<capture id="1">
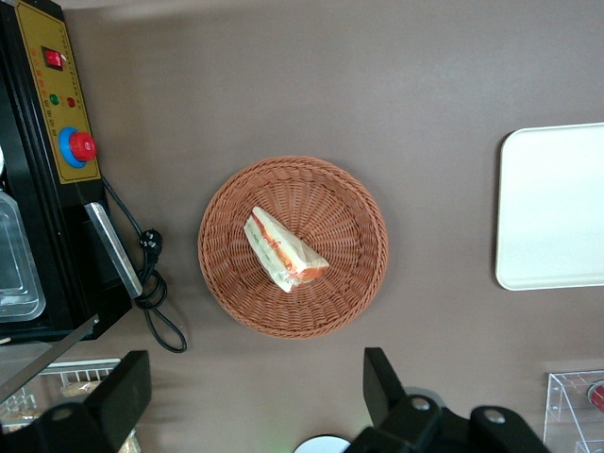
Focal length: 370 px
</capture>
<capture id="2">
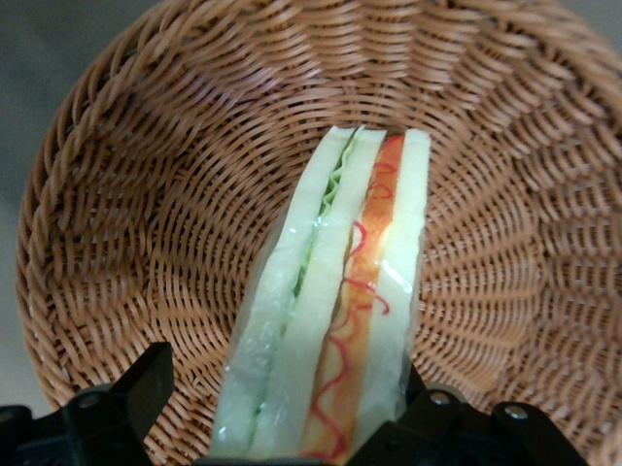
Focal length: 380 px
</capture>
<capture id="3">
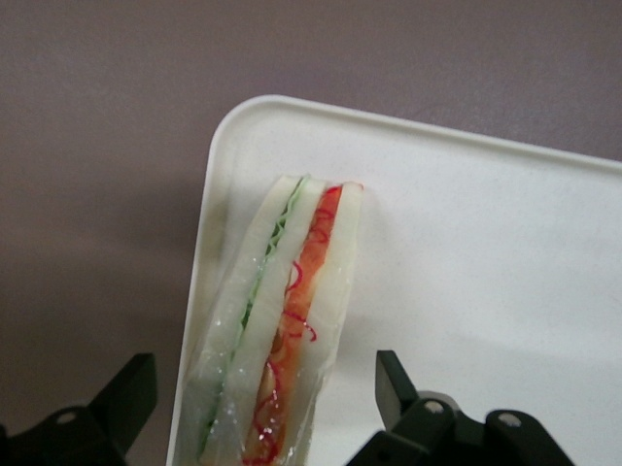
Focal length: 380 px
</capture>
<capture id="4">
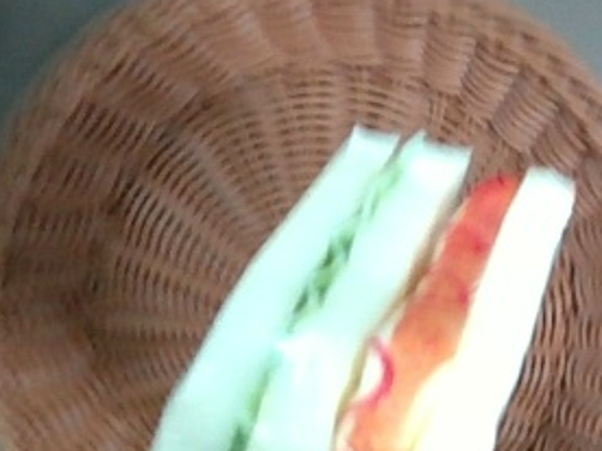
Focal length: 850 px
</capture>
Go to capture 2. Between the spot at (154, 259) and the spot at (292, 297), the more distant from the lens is the spot at (154, 259).
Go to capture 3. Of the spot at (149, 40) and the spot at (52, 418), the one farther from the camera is the spot at (149, 40).
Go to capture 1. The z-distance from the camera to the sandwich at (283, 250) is 520 millimeters.
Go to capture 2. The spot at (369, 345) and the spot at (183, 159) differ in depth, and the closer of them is the spot at (369, 345).
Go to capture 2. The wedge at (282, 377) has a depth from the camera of 116 millimeters.
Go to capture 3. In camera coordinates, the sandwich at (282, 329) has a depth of 153 millimeters.
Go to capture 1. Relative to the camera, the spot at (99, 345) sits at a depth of 680 millimeters.
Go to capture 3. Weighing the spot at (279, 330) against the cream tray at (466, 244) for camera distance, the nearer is the spot at (279, 330).
